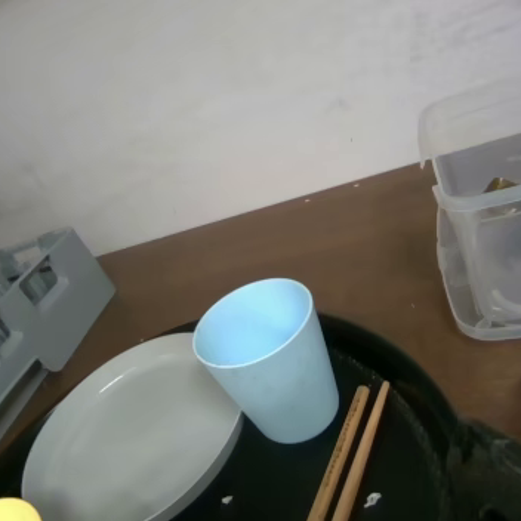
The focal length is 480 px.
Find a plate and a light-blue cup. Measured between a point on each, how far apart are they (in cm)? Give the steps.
Plate: at (136, 438), depth ≈ 37.3 cm
Light-blue cup: at (261, 375), depth ≈ 26.2 cm
Offset across the image ≈ 11.4 cm
Depth offset = 37.3 − 26.2 = 11.1 cm
Distance = √(offset across the image² + depth offset²) = √(11.4² + 11.1²) = 15.9 cm
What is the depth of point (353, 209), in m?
0.543
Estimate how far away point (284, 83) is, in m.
0.559
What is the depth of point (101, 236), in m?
0.762
